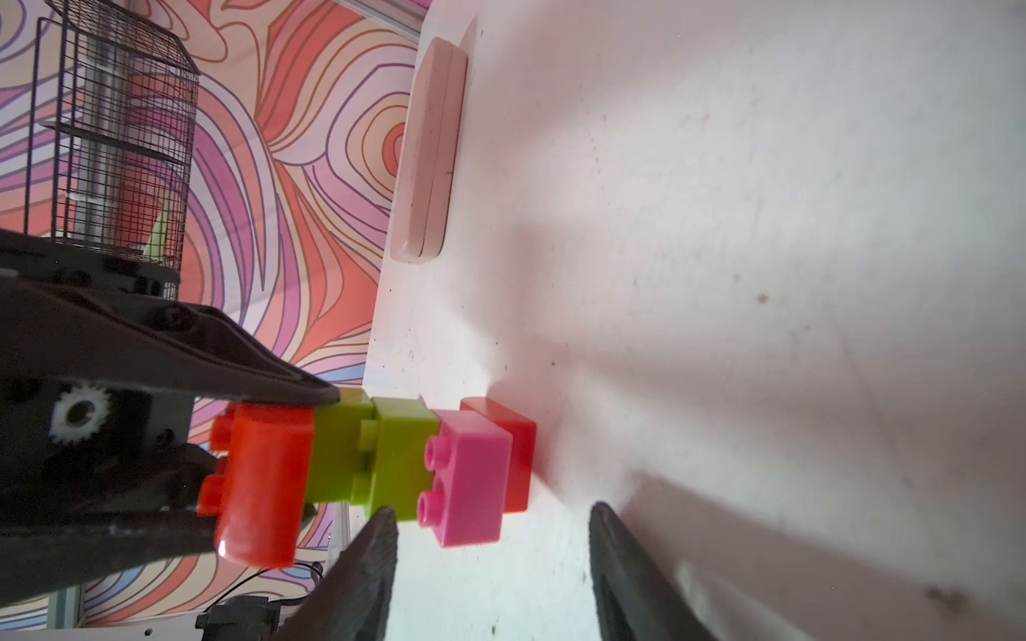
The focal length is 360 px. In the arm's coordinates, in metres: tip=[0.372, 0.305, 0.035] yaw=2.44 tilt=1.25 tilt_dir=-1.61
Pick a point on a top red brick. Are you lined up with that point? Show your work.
Top red brick: at (260, 482)
Going straight down, the gripper lands at: (589, 519)
Error right in the image ≈ -0.027 m
Error up in the image ≈ 0.009 m
Image right, in the arm's axes = (cos(yaw), sin(yaw)) = (cos(2.44), sin(2.44)) = (-0.764, 0.645)
Image up, in the arm's axes = (-sin(yaw), cos(yaw)) = (-0.645, -0.764)
Move = error right × image right + error up × image up = -0.027 × (-0.764, 0.645) + 0.009 × (-0.645, -0.764) = (0.015, -0.024) m
New position = tip + move = (0.372, 0.305) + (0.015, -0.024) = (0.387, 0.281) m
Length of the move = √(0.015² + (-0.024)²) = 0.028 m
Lined up (within 0.02 m)? 0.028 ≥ 0.02, so no
